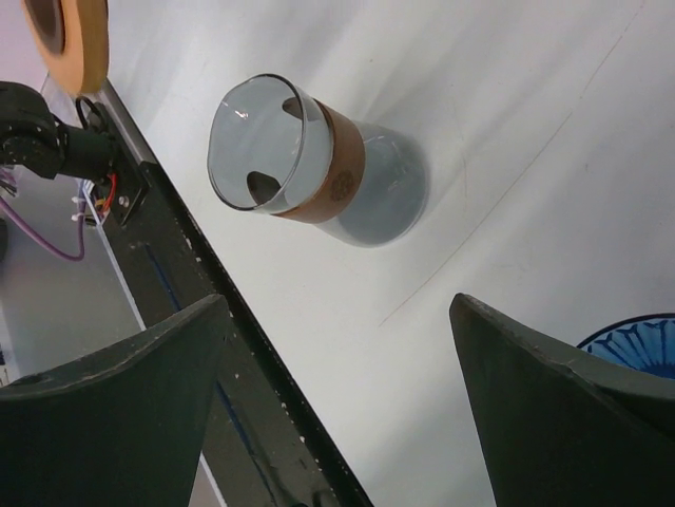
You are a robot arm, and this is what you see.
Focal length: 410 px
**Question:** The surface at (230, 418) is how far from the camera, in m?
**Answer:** 0.386 m

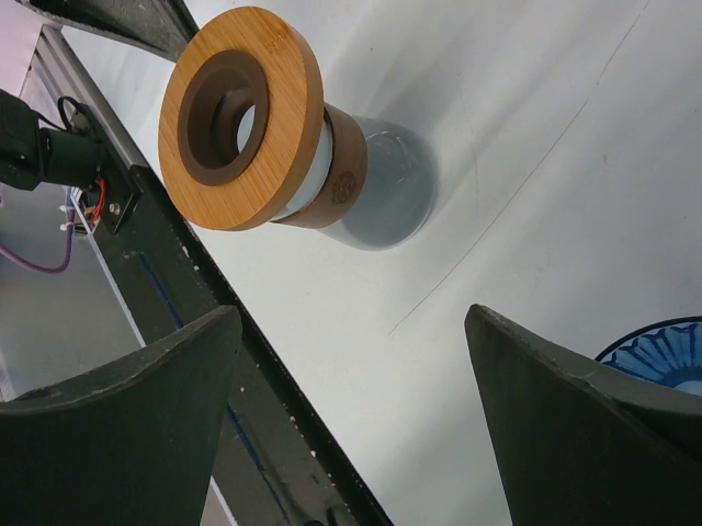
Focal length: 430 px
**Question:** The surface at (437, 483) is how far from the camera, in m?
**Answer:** 0.282 m

